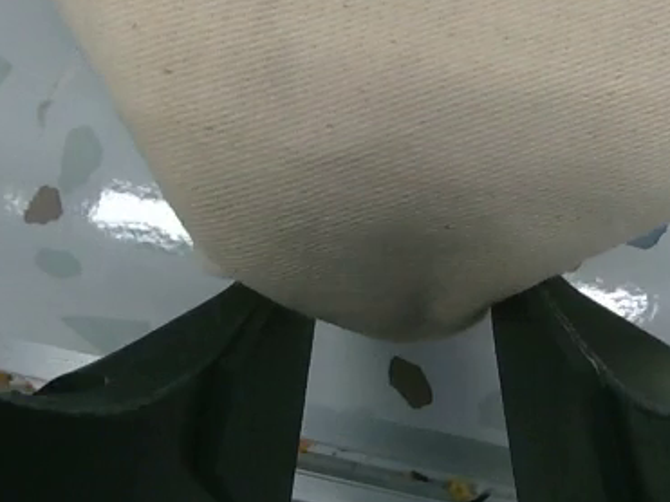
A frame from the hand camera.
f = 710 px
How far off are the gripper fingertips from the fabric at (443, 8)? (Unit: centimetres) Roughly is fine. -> ~6 cm
